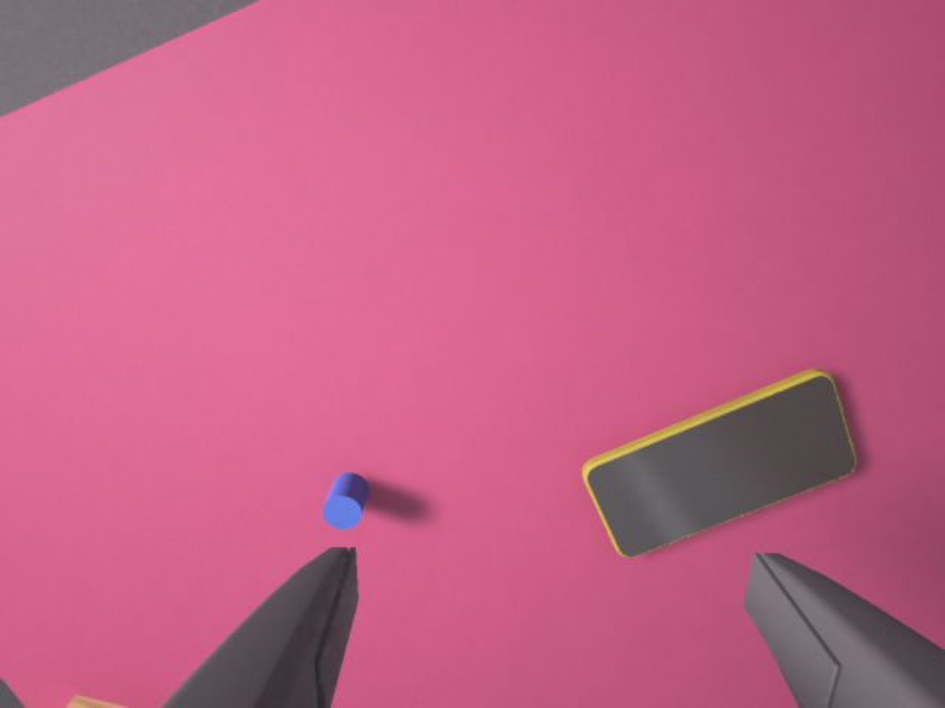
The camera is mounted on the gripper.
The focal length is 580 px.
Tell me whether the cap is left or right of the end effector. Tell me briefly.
Left.

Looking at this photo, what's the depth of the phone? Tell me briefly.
32.1 cm, roughly.

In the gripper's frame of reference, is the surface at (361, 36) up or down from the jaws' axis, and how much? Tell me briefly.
Go 16.1 cm up.

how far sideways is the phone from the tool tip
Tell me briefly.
About 11.7 cm to the right.

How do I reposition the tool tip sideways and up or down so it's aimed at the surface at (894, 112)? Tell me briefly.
The offset is 17.6 cm to the right and 12.9 cm up.

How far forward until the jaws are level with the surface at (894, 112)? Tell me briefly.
16.4 cm in the pointing direction.

